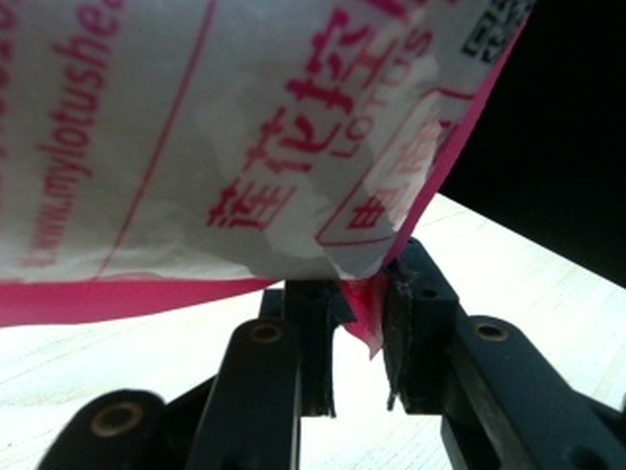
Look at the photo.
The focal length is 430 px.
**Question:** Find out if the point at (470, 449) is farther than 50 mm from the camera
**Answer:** Yes.

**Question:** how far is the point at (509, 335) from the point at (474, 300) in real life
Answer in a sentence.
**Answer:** distance from the point at (474, 300) to the point at (509, 335) is roughly 180 mm

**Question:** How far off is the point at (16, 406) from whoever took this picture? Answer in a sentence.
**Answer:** In this image, the depth of the point at (16, 406) is roughly 146 mm.

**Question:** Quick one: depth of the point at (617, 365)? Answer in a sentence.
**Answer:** The range from the camera to the point at (617, 365) is 213 mm.

